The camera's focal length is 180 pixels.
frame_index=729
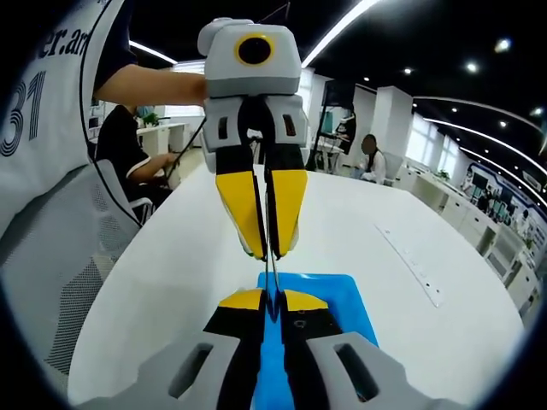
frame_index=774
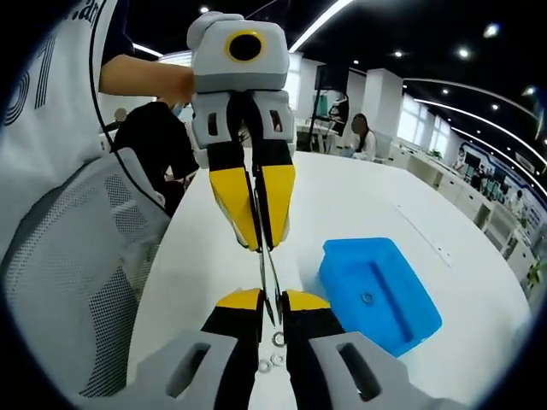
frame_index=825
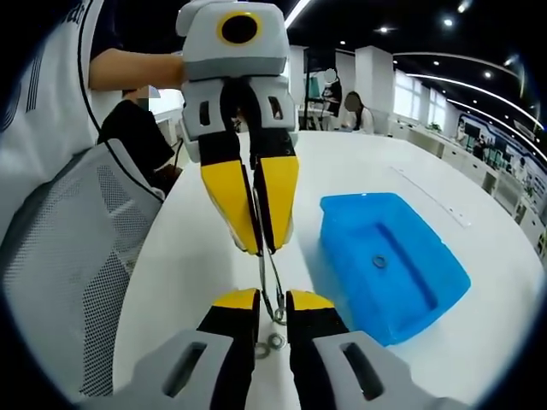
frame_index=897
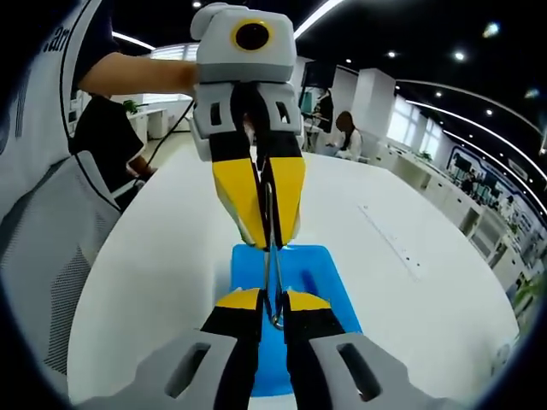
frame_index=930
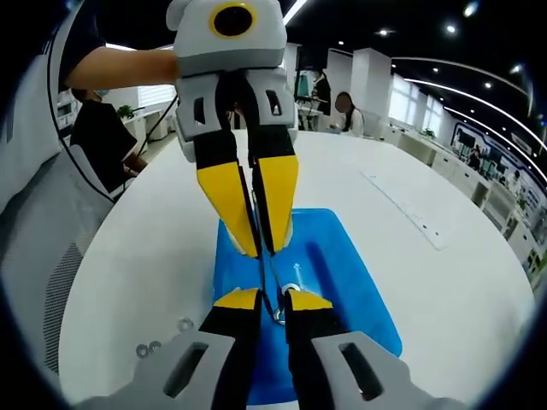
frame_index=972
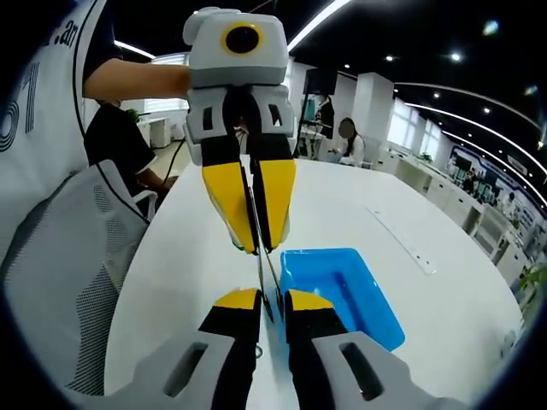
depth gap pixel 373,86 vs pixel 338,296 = 268.1 cm
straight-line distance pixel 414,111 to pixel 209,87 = 643.4 cm
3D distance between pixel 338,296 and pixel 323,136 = 241.6 cm
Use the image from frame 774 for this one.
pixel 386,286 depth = 22.0 cm
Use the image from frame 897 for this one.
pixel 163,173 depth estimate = 44.4 cm
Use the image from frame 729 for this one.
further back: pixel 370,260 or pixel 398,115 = Pixel 398,115
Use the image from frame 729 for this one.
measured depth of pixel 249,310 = 7.9 cm
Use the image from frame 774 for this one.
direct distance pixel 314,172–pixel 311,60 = 440.4 cm
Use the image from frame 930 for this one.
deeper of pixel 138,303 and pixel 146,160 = Pixel 146,160
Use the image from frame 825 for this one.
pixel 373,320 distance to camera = 10.0 cm
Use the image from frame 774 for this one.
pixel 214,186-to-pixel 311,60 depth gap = 311.7 cm
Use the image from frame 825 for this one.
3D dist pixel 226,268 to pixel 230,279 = 1.6 cm
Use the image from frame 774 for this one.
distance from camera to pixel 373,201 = 47.4 cm
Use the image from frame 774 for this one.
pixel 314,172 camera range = 60.7 cm
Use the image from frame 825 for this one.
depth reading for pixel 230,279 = 17.3 cm
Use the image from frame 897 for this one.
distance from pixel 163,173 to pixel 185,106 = 414.9 cm
